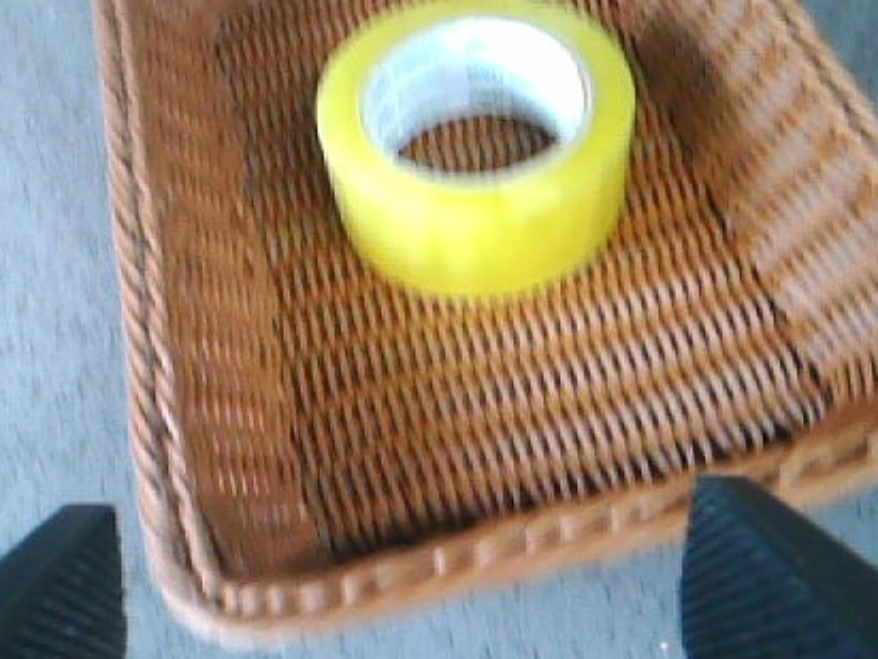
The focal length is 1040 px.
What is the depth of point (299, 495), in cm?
33.6
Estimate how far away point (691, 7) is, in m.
0.399
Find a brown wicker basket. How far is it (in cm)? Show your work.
Location: (359, 448)
Endpoints: (122, 280), (859, 92)
Apparent span = √((859 - 122)² + (280 - 92)²) = 761 px
Physical span ≈ 24.1 cm
Depth = focal length · physical span / apparent span = 1040 · 24.1 / 761 = 32.9 cm
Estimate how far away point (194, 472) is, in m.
0.294
